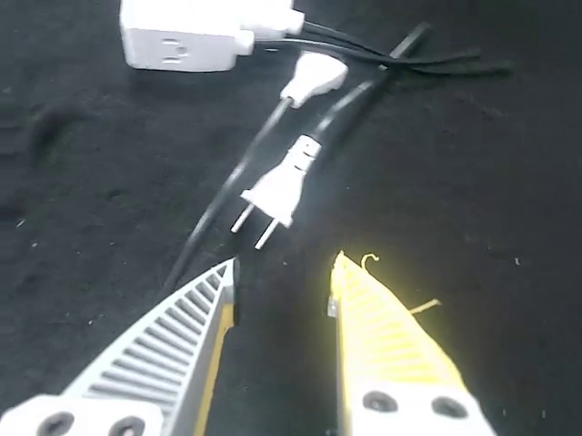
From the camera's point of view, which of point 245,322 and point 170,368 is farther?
point 245,322

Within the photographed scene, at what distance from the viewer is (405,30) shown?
0.237 meters

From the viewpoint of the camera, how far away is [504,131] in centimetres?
22.3

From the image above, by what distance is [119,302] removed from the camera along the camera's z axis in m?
0.162

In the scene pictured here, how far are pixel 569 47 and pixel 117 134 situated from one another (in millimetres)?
272

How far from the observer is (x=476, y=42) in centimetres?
24.4

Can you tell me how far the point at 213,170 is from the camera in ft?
0.615

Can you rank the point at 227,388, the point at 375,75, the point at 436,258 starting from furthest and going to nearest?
the point at 375,75, the point at 436,258, the point at 227,388

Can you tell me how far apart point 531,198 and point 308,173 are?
0.379 ft

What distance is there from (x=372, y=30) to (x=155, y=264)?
0.172m

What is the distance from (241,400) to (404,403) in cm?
9.9

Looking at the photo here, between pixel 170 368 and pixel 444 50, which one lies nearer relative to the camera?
pixel 170 368

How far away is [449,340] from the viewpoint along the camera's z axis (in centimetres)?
17.7

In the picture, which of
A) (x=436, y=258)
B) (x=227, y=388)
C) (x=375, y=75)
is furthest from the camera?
(x=375, y=75)

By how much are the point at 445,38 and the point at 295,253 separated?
0.160 metres

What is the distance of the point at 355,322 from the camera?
3.98 inches

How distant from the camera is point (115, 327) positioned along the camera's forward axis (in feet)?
0.520

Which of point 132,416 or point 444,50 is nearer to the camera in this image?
point 132,416

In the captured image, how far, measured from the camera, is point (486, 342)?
0.180 m

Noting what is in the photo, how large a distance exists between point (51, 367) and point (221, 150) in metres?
0.110

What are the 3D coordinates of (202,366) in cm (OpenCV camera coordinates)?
(-1.7, 3.4, 9.1)

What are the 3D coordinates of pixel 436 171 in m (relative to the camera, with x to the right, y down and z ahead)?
(0.078, -0.020, 0.207)

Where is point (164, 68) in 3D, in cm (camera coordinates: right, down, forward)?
(-5.4, -6.7, 19.3)
